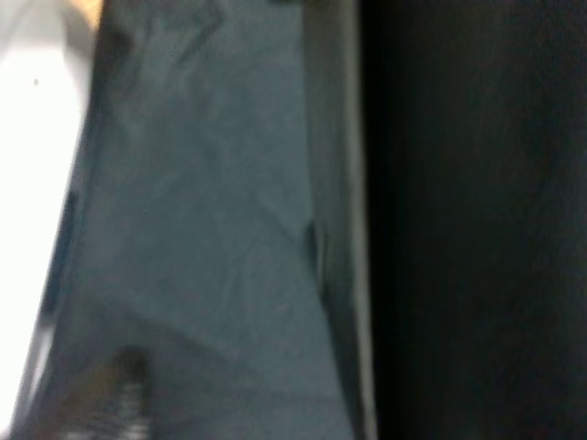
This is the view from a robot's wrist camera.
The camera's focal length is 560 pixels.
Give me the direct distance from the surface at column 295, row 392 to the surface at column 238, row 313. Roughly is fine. 6 centimeters.
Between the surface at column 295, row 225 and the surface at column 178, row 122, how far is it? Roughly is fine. 10 centimeters.
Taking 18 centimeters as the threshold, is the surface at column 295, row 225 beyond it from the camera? Yes.
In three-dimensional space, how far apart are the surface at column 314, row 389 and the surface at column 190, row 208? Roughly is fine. 14 centimeters.
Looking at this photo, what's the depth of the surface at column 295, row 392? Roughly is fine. 35 centimeters.
